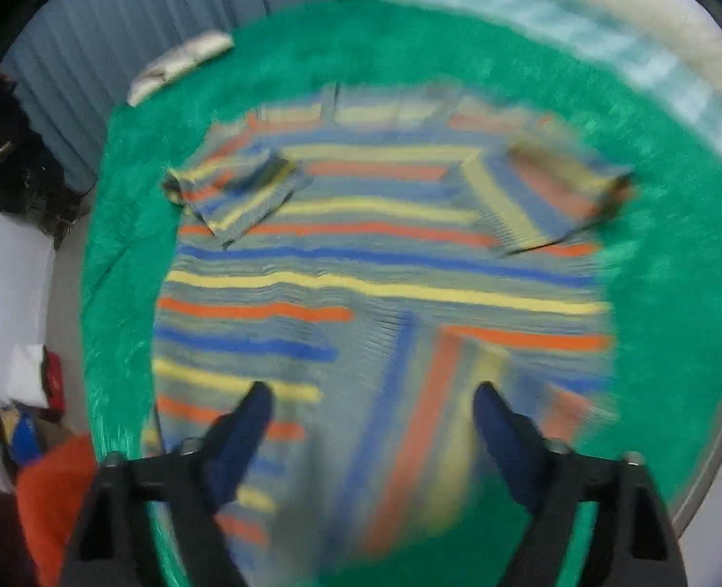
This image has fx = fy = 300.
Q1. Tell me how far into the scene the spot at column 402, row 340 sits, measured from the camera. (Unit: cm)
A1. 18.1

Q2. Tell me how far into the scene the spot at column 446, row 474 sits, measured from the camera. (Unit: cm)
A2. 14.1

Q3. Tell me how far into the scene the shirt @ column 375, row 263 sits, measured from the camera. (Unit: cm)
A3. 20.7

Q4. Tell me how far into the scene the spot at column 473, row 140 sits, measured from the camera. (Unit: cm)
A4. 24.7

